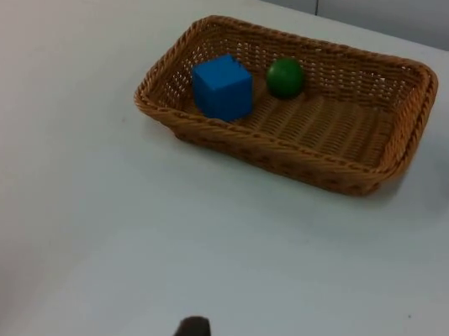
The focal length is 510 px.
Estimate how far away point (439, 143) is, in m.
0.571
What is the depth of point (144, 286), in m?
0.453
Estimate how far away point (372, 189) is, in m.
0.493
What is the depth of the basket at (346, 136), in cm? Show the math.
Real span ≈ 28.9 cm
Opposite edges: (149, 70), (419, 137)
Span in pixels = √((419 − 149)² + (137 − 70)²) = 278 px
Depth = focal length × real span ÷ span in pixels = 510 × 28.9 ÷ 278 = 53.0 cm
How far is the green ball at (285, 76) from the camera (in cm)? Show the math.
Real span ≈ 4.4 cm
Opposite edges: (285, 58), (285, 97)
Span in pixels = 97 − 58 = 39 px
Depth = focal length × real span ÷ span in pixels = 510 × 4.4 ÷ 39 = 57.5 cm
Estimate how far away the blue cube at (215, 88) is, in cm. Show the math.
Real span ≈ 6.6 cm
Opposite edges: (192, 88), (251, 88)
Span in pixels = 251 − 192 = 59 px
Depth = focal length × real span ÷ span in pixels = 510 × 6.6 ÷ 59 = 57.1 cm
